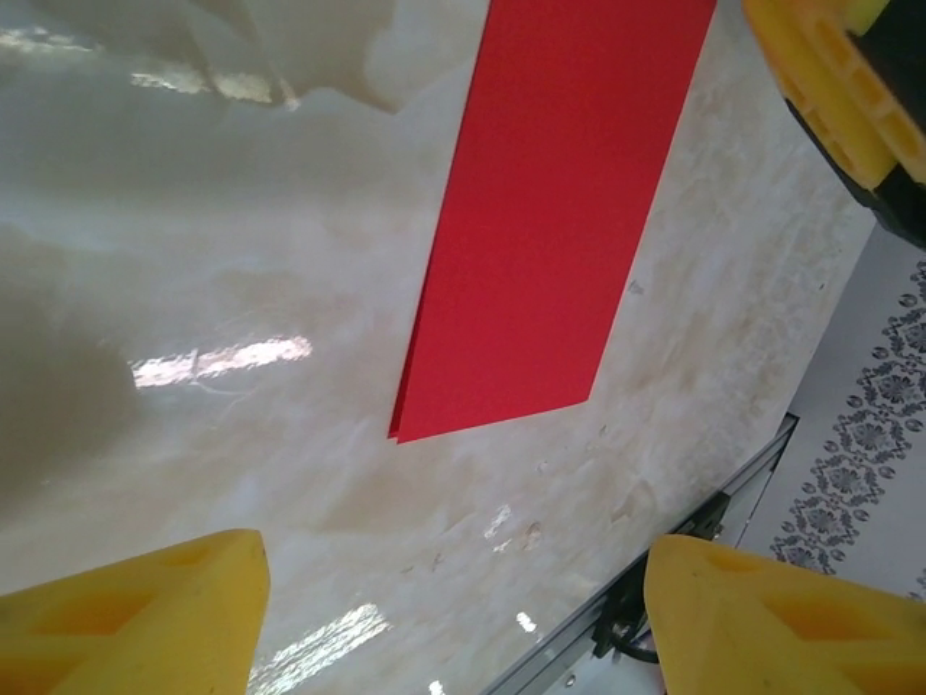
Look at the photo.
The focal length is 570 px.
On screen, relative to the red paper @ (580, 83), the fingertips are lower.
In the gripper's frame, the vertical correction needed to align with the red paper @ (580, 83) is 7.0 cm up.
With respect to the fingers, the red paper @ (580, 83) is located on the right.
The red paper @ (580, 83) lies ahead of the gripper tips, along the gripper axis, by 9.6 cm.
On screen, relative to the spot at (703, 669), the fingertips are higher.
